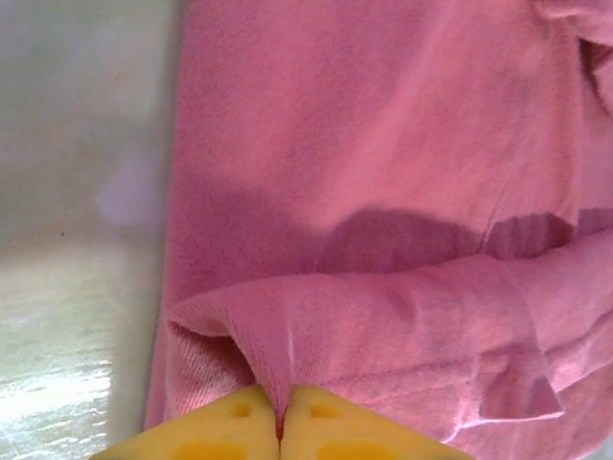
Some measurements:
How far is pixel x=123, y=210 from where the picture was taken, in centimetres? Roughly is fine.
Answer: 11 cm.
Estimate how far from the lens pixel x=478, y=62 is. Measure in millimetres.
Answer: 151 mm.
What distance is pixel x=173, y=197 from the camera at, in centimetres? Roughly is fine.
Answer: 11 cm.
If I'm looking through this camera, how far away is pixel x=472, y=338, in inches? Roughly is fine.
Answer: 6 in.
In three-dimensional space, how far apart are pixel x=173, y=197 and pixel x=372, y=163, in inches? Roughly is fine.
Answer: 2 in.
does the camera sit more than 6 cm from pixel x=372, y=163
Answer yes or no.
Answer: Yes.
